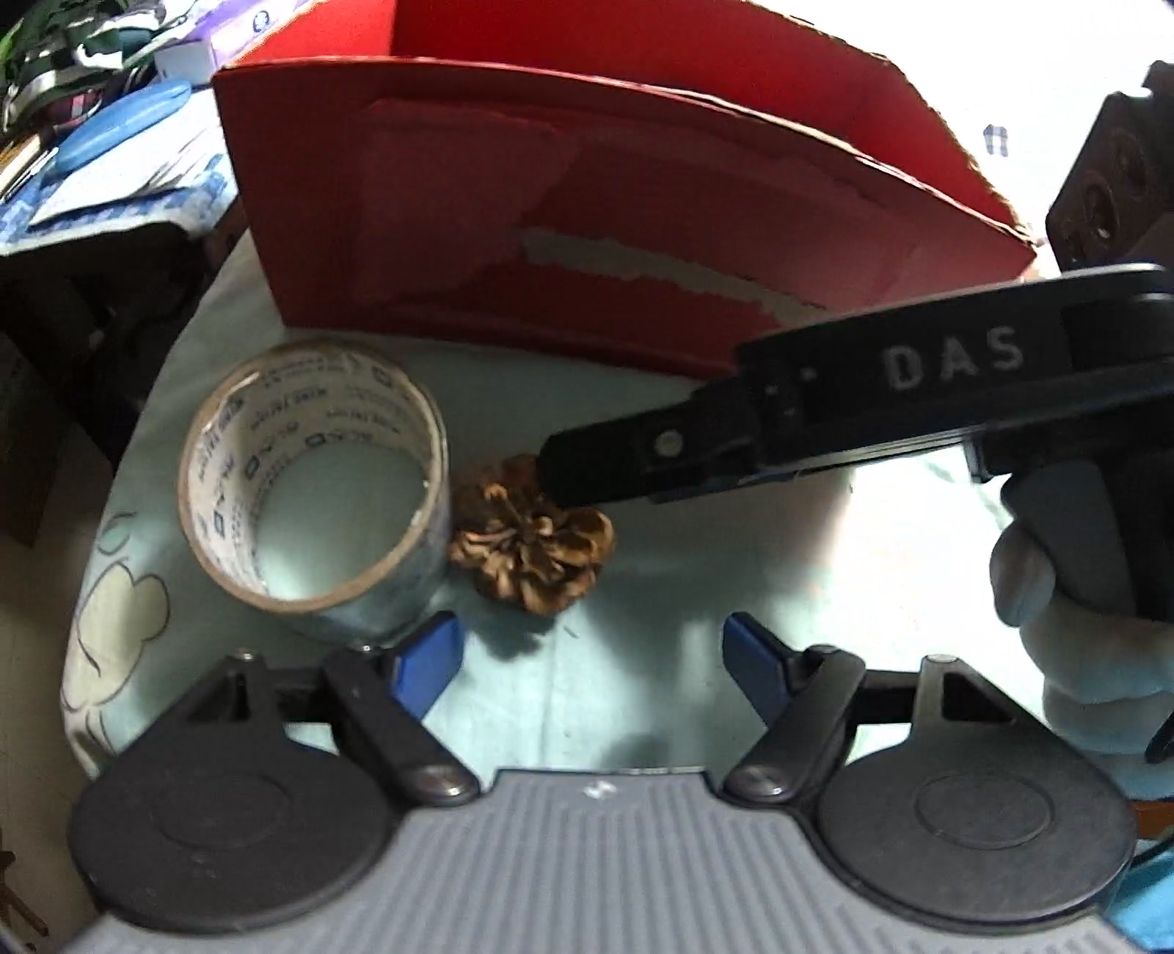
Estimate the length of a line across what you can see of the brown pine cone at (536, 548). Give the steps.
Actual size: about 5.4 cm
Opposite edges: (460, 487), (588, 590)
Size in the image = sqrt((588 - 460)^2 + (590 - 487)^2) = 164 px
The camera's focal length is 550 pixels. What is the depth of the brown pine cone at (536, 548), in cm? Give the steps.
Depth = focal length * actual size / size in the image = 550 * 5.4 / 164 = 18.1 cm
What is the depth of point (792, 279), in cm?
18.5
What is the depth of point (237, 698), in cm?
7.4
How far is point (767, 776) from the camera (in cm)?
5.9
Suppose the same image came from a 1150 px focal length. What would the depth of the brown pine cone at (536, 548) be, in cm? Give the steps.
Depth = focal length * actual size / size in the image = 1150 * 5.4 / 164 = 37.9 cm
